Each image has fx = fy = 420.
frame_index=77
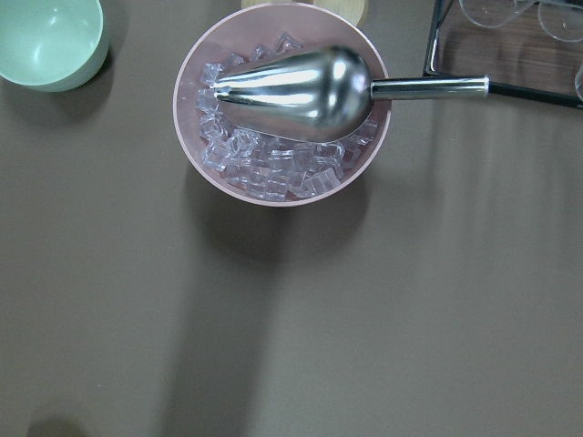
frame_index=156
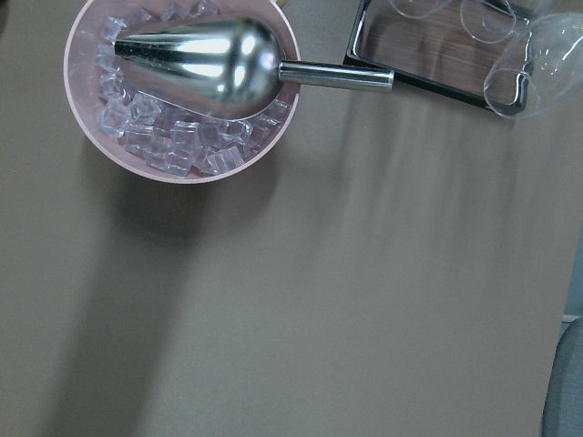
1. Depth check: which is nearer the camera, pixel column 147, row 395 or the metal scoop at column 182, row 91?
metal scoop at column 182, row 91
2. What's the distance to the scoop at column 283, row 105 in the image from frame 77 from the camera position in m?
0.372
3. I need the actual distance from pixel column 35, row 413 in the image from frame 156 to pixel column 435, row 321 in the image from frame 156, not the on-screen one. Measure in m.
0.415
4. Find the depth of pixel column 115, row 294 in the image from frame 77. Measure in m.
0.448
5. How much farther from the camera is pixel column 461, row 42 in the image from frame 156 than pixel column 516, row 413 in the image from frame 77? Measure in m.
0.074
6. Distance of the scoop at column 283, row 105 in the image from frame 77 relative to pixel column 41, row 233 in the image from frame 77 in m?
0.307
